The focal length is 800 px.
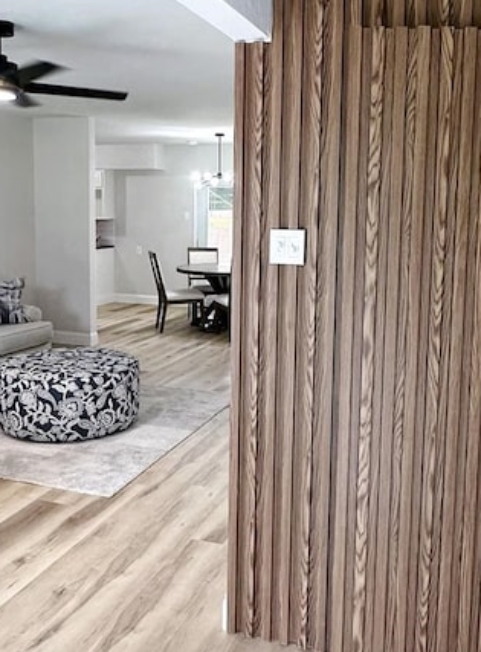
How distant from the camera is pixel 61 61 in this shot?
506 centimetres

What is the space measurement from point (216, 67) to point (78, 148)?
3084 millimetres

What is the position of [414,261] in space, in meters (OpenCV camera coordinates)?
(0.51, -0.19, 2.38)

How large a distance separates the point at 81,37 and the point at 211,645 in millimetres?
3210

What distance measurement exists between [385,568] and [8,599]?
4.79ft

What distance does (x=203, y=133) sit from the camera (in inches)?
390

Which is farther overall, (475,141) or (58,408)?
(58,408)

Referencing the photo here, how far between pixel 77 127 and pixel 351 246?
19.9 ft

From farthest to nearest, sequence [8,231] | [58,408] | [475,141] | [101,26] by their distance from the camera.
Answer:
[8,231] > [58,408] > [101,26] > [475,141]

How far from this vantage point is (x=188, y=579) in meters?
3.23

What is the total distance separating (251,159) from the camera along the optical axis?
8.72ft

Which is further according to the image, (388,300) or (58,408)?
(58,408)

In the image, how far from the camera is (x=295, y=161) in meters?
2.61

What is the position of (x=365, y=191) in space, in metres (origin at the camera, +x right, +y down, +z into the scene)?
(0.37, -0.40, 2.41)

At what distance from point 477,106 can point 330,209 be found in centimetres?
53

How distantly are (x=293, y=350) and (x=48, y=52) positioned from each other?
3.05 meters

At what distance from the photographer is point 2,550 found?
3.41 m

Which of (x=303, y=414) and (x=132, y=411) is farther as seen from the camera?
(x=132, y=411)

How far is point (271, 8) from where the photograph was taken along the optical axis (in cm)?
254

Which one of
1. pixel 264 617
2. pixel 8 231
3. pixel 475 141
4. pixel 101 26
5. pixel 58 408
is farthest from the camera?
pixel 8 231

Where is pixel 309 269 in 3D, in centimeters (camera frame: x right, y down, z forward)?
(22, -18, 262)

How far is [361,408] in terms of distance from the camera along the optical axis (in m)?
2.44

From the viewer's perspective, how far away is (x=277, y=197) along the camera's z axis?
2.64 m
